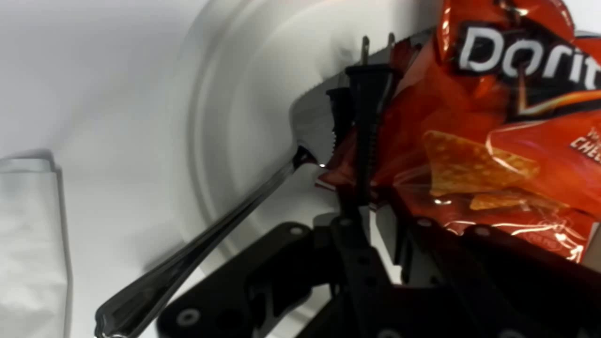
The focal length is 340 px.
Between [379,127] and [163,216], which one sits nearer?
[379,127]

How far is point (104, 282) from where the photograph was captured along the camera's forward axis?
17.3 centimetres

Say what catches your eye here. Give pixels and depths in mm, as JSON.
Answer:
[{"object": "two-pronged plug", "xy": [371, 88], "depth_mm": 152}]

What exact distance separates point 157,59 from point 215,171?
0.216ft

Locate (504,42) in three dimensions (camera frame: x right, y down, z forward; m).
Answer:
(0.088, -0.056, 0.150)

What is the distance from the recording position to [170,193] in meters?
0.173

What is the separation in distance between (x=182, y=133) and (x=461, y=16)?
143mm

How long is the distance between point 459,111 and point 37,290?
0.696 feet

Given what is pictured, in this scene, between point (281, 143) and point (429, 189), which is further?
point (281, 143)

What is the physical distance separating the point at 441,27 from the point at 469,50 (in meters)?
0.018

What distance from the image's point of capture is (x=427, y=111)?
0.504 ft

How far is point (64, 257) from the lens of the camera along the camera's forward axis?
0.169m

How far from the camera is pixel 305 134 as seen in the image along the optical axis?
18.6cm

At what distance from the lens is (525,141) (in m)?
0.144

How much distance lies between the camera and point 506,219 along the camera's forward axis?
0.160 m

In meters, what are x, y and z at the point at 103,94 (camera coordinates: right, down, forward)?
(-0.102, -0.039, 0.176)

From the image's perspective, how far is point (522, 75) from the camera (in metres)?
0.147

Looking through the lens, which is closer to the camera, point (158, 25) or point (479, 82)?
point (479, 82)
